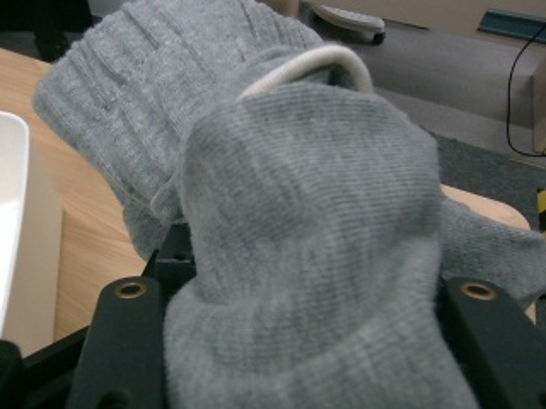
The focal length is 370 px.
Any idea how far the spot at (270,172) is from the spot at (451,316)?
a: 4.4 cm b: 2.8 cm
a

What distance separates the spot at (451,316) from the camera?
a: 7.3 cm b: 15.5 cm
a

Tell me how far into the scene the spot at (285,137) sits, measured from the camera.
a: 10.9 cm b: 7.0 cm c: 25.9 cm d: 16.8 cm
b

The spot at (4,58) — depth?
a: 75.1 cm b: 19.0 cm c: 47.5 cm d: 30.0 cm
c

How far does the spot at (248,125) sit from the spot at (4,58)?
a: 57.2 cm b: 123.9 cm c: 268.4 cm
a

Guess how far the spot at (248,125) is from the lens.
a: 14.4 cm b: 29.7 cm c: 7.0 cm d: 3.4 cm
c

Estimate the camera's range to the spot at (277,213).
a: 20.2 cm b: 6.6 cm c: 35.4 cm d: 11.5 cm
b

